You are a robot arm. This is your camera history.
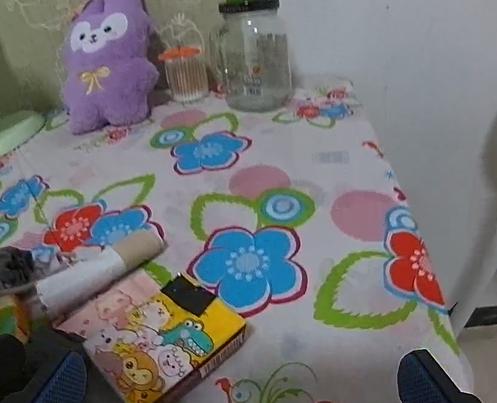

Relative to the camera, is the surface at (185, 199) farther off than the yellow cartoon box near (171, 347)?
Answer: yes
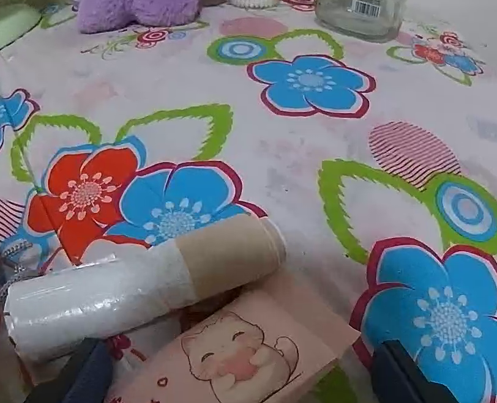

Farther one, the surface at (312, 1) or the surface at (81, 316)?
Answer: surface at (312, 1)
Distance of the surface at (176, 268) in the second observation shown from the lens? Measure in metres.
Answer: 0.115
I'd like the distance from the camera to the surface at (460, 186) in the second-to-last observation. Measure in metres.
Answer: 0.660
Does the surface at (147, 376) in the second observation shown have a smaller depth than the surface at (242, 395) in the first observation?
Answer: yes
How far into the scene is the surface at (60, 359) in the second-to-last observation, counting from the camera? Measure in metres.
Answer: 0.090
